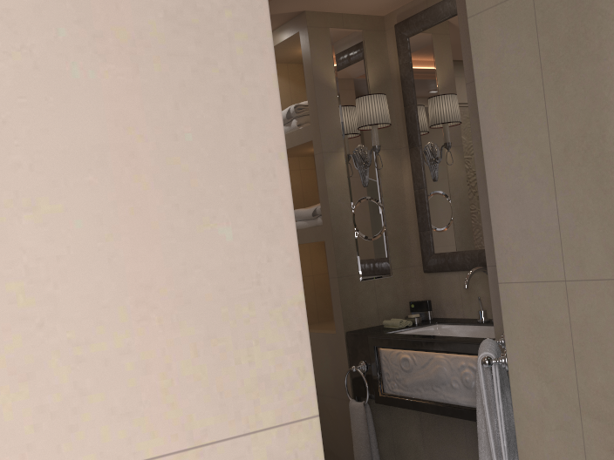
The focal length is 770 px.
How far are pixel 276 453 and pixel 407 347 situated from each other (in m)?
2.86

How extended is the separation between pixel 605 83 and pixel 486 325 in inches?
85.3

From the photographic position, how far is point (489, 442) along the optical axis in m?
2.13

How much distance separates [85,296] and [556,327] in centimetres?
136

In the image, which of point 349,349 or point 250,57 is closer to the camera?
point 250,57

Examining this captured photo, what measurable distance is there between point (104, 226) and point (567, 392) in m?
1.38

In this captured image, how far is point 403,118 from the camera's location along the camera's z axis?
13.6 feet

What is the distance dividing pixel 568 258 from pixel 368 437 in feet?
7.46

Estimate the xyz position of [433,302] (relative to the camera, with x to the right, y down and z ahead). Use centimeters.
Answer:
(67, 39, 408)

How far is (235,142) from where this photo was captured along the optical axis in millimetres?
614

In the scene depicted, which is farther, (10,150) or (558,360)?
(558,360)

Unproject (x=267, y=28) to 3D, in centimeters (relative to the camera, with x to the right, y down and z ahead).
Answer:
(-3, -16, 64)

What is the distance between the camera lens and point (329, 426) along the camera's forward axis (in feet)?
13.6

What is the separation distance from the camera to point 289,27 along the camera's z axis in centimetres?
411

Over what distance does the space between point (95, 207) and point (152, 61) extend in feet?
0.39

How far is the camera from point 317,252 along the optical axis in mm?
4686

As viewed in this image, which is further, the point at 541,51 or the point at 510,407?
the point at 510,407

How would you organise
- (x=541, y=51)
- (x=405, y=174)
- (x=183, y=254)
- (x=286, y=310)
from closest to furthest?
1. (x=183, y=254)
2. (x=286, y=310)
3. (x=541, y=51)
4. (x=405, y=174)

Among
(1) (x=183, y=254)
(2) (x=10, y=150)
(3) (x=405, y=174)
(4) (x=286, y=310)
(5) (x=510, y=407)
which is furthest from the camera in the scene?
(3) (x=405, y=174)

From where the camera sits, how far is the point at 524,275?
1762 millimetres

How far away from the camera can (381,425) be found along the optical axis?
400 centimetres

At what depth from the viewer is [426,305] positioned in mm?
3980

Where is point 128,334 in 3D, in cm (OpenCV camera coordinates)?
(-13, 8, 56)
